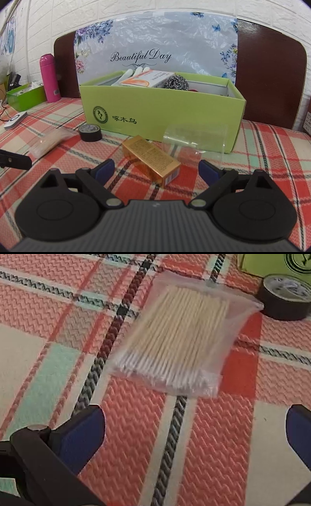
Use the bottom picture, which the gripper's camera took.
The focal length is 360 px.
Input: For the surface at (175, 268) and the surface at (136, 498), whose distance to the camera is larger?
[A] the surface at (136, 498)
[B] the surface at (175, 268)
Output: [B] the surface at (175, 268)
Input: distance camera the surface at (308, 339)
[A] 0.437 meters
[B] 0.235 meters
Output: [B] 0.235 meters
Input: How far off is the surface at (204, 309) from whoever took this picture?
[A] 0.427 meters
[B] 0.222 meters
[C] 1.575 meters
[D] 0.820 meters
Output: [B] 0.222 meters
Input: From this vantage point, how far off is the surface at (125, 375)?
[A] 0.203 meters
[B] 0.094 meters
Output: [A] 0.203 meters
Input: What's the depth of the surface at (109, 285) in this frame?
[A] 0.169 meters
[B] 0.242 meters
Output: [B] 0.242 meters
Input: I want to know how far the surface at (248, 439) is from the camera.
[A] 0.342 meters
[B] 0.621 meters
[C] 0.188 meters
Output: [C] 0.188 meters
